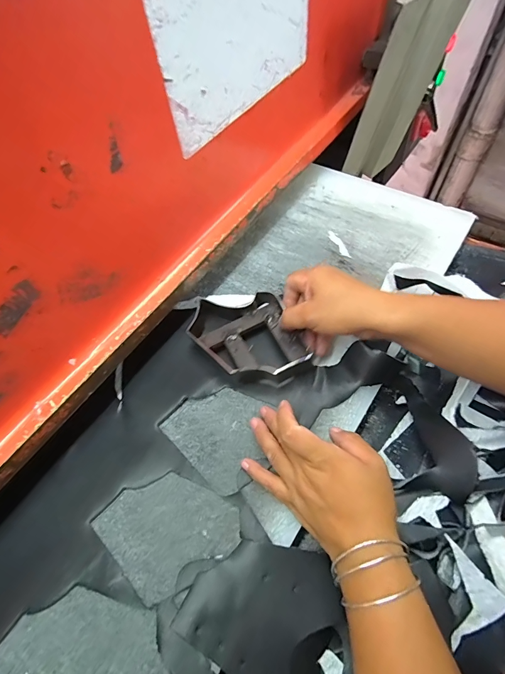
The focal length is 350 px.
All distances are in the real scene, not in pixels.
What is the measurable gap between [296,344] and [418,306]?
133 mm

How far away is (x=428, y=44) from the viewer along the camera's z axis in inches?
21.24

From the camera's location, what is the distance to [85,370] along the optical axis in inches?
13.78

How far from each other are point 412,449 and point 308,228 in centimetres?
33.8

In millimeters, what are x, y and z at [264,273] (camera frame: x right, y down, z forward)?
(16, -89, 495)

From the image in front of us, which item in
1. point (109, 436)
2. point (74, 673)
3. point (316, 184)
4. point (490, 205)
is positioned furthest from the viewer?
point (490, 205)

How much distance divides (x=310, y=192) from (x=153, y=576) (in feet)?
1.84

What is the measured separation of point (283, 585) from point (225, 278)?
1.178ft

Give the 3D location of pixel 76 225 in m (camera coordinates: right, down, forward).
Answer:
(-0.145, -0.092, 0.290)

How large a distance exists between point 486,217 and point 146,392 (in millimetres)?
2017

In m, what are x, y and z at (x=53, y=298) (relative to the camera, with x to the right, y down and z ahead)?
(-0.170, -0.033, 0.301)

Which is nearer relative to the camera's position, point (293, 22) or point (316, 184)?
point (293, 22)

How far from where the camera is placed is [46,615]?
0.30 m

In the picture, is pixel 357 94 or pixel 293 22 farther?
pixel 357 94

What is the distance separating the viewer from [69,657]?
28.8cm

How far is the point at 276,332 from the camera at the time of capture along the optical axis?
0.41m

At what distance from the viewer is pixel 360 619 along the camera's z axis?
0.26 m

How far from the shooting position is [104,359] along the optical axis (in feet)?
1.17

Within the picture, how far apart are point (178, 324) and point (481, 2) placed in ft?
5.17

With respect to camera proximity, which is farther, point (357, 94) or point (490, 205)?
point (490, 205)

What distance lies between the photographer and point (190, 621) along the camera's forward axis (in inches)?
11.52

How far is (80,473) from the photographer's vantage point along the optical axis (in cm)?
36.7

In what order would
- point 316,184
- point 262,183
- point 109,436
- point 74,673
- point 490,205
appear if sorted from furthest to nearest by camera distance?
point 490,205, point 316,184, point 262,183, point 109,436, point 74,673
